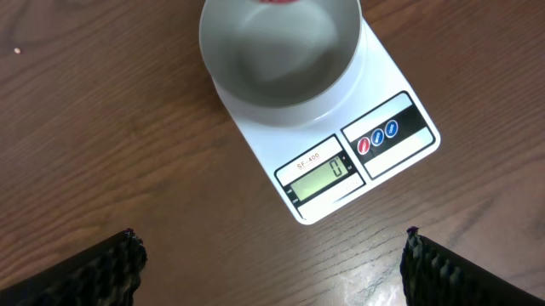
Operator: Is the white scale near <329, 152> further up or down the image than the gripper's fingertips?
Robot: up
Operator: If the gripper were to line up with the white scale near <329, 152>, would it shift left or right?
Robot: right
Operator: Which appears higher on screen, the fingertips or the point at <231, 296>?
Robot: the fingertips
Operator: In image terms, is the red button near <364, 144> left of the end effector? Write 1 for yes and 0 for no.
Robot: 0
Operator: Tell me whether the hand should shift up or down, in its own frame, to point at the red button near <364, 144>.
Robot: down
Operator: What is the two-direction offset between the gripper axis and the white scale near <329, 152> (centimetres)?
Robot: 5.1 cm to the right, then 3.9 cm down
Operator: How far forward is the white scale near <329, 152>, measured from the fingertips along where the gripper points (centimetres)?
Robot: about 15.8 cm
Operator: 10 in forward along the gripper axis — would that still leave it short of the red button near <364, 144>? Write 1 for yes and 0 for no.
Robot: 0
